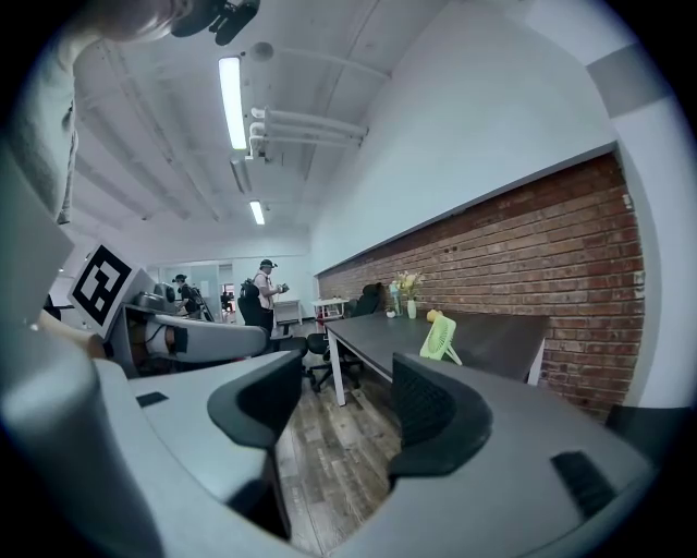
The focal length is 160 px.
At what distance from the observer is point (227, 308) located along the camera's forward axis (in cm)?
457.2

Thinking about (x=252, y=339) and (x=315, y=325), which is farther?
(x=315, y=325)

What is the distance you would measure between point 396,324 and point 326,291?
3604 mm

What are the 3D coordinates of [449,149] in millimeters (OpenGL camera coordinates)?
(664, 816, -809)

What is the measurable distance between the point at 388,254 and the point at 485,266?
3.435 feet

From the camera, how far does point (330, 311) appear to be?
2.954 m

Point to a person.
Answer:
[266,291]

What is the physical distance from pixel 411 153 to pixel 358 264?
1.644 metres

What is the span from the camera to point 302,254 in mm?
5201

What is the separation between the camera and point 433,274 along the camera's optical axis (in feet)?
4.077

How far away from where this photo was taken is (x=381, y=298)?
198.7cm

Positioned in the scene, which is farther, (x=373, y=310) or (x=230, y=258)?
(x=230, y=258)

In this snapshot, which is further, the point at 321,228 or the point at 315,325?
the point at 315,325

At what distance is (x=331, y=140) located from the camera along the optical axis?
175.1 centimetres

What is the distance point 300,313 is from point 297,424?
4021mm

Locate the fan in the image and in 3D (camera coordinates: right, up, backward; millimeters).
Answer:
[440, 338], at (290, -195, -451)

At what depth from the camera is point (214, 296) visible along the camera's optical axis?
4402 mm

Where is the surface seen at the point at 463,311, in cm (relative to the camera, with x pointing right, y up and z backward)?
(82.2, -25.2, -100.7)

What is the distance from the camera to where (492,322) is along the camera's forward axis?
0.686 m
